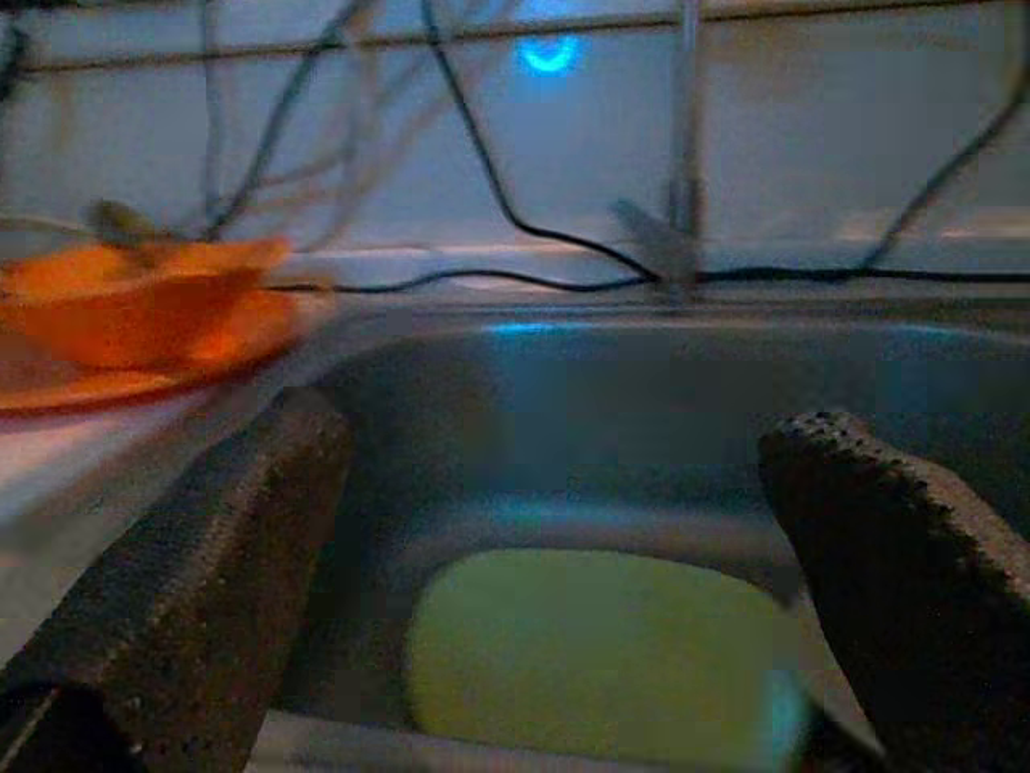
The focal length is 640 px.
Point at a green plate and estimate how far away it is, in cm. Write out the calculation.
Pixel: (586, 651)
Endpoints: (409, 633), (772, 673)
Size in the image = sqrt((772 - 409)^2 + (673 - 633)^2) = 365 px
True size: about 20.9 cm
Depth = focal length * true size / size in the image = 640 * 20.9 / 365 = 36.6 cm
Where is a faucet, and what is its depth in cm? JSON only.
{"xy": [688, 145], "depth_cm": 46.2}
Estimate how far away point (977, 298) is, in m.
0.449
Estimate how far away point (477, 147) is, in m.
0.501
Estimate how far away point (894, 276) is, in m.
0.500
